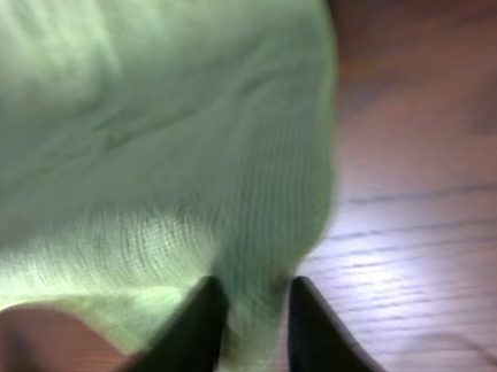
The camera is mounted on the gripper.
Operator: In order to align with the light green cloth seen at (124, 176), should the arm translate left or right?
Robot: left
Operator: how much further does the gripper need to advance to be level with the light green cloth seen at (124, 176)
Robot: about 11.9 centimeters
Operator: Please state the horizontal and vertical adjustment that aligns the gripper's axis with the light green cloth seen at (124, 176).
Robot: left: 7.4 centimeters / down: 2.1 centimeters
